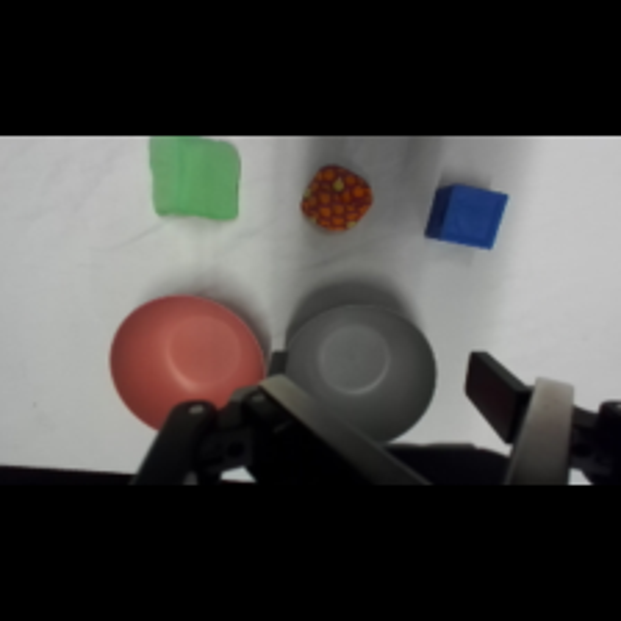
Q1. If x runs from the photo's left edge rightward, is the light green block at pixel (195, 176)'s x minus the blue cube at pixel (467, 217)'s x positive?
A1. no

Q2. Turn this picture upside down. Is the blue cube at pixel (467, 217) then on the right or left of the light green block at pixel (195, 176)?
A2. left

